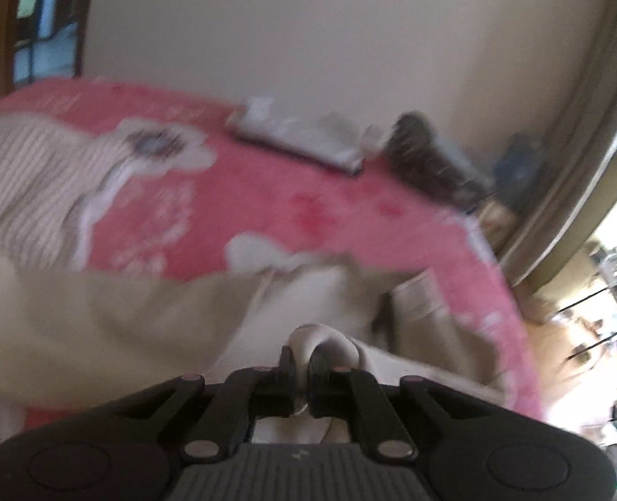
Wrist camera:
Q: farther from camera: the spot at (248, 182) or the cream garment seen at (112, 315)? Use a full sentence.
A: Comparing the cream garment seen at (112, 315) and the spot at (248, 182), the more distant object is the spot at (248, 182).
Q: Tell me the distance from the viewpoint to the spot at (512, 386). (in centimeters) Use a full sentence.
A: The spot at (512, 386) sits 44.0 cm from the camera.
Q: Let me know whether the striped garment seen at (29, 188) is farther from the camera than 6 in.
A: yes
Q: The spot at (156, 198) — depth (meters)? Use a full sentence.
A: The z-distance from the camera to the spot at (156, 198) is 0.458 m.
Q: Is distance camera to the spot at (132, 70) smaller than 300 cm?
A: yes
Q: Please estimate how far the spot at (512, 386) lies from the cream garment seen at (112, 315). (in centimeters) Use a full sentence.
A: Taking depth into account, the spot at (512, 386) and the cream garment seen at (112, 315) are 59.4 cm apart.
